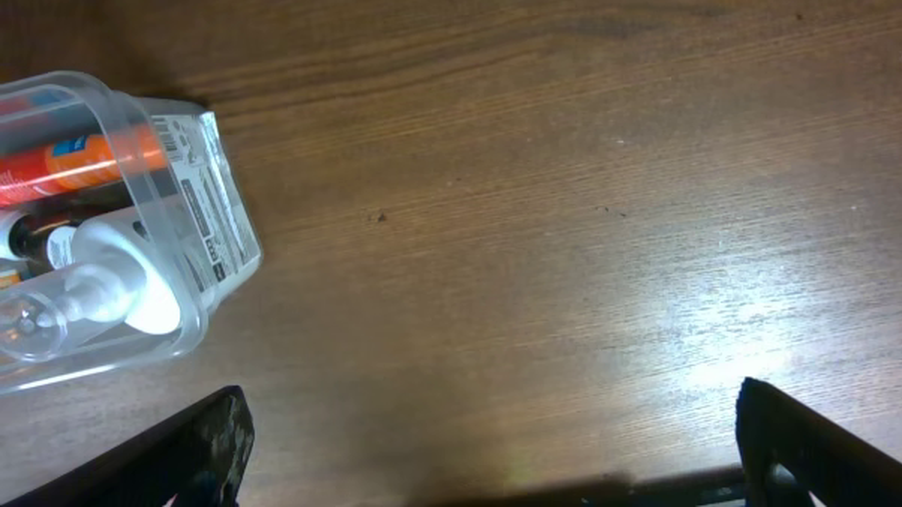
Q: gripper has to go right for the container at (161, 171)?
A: No.
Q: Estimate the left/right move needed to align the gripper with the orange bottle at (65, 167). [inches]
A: That's 8.7 in left.
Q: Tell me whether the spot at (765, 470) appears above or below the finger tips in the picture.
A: In the picture, the spot at (765, 470) is below the finger tips.
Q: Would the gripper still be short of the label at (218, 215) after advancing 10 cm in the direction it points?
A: Yes.
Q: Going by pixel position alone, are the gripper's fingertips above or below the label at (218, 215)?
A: In the picture, the gripper's fingertips are below the label at (218, 215).
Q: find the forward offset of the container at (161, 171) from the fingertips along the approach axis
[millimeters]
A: It's 152 mm.
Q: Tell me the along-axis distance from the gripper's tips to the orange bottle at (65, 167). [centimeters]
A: Looks like 17.7 cm.
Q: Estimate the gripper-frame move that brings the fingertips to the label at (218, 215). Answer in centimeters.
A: The gripper should go 14.7 cm left, 3.2 cm down and 18.1 cm forward.
